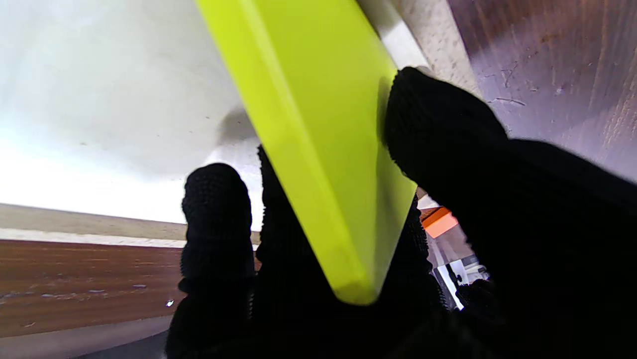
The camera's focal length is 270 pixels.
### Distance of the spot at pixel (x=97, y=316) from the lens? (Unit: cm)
26 cm

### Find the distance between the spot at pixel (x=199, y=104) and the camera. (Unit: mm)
73 mm

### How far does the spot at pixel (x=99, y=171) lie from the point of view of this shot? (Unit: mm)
85 mm

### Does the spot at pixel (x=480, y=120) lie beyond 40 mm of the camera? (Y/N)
Y

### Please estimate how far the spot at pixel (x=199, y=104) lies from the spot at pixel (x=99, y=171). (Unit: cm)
4 cm

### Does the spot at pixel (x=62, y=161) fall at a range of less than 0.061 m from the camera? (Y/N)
N

